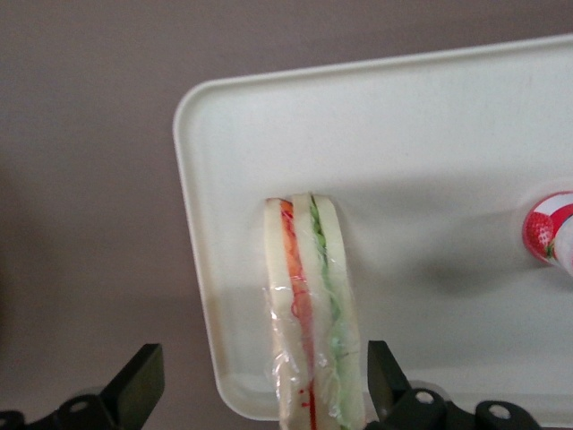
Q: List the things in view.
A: tray, wrapped sandwich, item with strawberry print, black gripper jaws
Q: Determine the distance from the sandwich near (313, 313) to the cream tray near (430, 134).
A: 13.7 cm.
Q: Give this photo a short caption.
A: Gripper reaching for a wrapped sandwich on a tray
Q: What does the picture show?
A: A robot gripper is over a white tray holding a wrapped sandwich and, at the right edge, a red and white item with a strawberry picture.
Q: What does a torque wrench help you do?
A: It helps you tighten a bolt or nut to a set torque.
